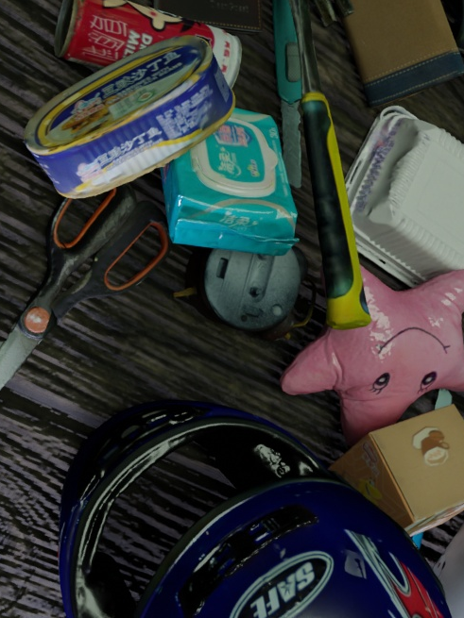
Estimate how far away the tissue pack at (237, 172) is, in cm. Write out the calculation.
Edge pixels: (236, 108), (236, 251)
Real size ≈ 10.8 cm
Apparent size = 251 - 108 = 143 px
Focal length ≈ 870 px
Depth = focal length * real size / apparent size = 870 * 10.8 / 143 = 65.7 cm
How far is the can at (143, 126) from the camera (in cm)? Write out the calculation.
Edge pixels: (36, 162), (223, 73)
Real size ≈ 14.7 cm
Apparent size = sqrt((223 - 36)^2 + (162 - 73)^2) = 207 px
Depth = focal length * real size / apparent size = 870 * 14.7 / 207 = 61.8 cm
